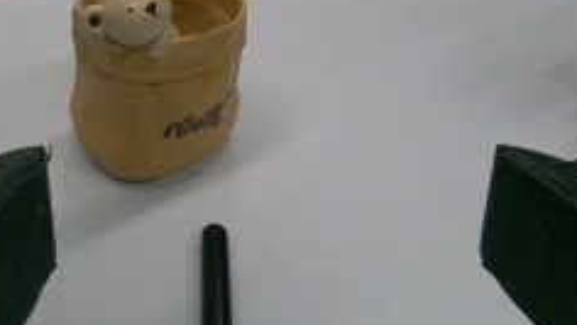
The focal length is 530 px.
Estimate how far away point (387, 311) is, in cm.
21.8
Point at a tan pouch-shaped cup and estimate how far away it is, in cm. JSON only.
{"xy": [155, 74], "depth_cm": 22.0}
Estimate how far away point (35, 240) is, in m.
0.090
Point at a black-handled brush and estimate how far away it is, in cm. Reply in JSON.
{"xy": [216, 321], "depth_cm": 19.9}
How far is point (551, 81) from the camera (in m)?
0.356
